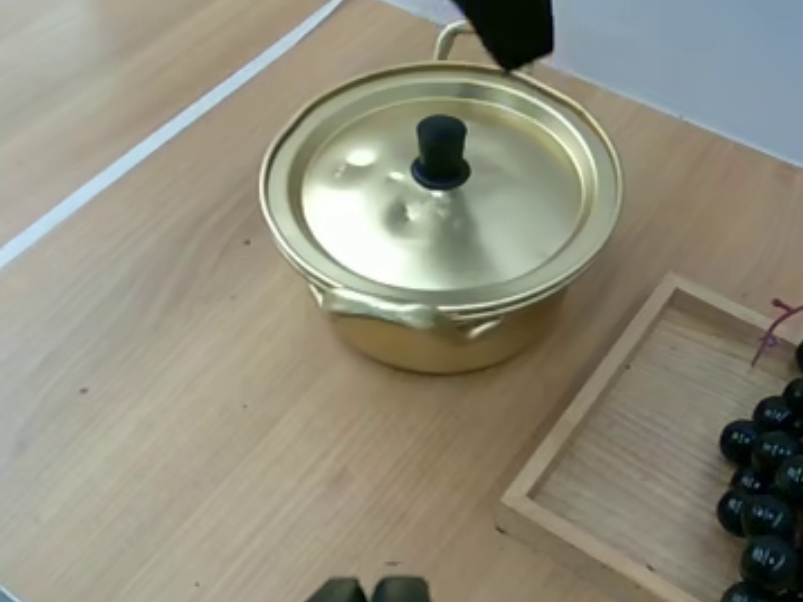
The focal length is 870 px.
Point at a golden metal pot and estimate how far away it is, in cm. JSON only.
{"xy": [437, 251], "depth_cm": 38.1}
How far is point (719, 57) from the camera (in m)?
0.509
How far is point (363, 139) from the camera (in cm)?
42.8
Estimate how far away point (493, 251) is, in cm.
38.2
